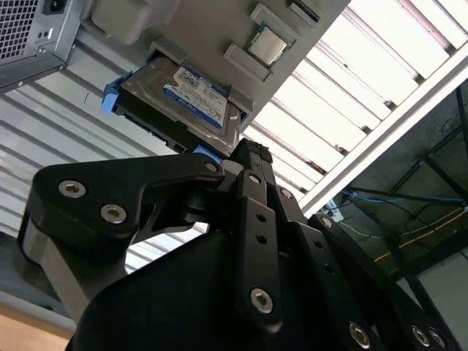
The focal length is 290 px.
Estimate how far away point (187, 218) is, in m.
0.108
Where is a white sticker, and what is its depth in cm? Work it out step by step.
Location: (194, 93)
Edge pixels: (174, 79), (225, 113)
Apparent size = sqrt((225 - 174)^2 + (113 - 79)^2) = 61 px
Physical size ≈ 5.7 cm
Distance = focal length * physical size / apparent size = 290 * 5.7 / 61 = 27.1 cm
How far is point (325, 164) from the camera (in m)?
0.404
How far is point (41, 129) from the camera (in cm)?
39.5
